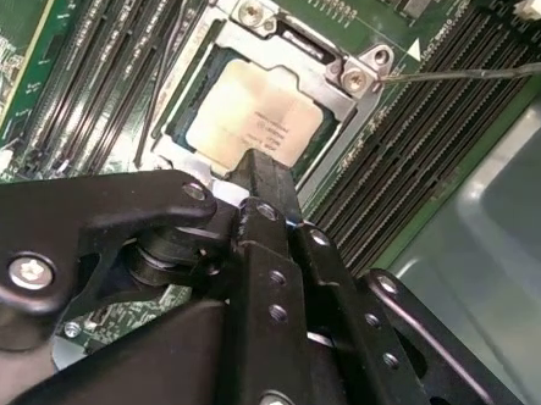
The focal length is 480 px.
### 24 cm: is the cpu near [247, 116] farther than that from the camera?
Nope

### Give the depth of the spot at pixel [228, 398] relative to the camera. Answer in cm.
6.3

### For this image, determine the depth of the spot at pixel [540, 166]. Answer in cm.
19.0

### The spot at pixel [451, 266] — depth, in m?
0.200

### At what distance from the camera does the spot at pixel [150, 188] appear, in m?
0.105

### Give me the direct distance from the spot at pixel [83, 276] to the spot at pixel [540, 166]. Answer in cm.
17.1

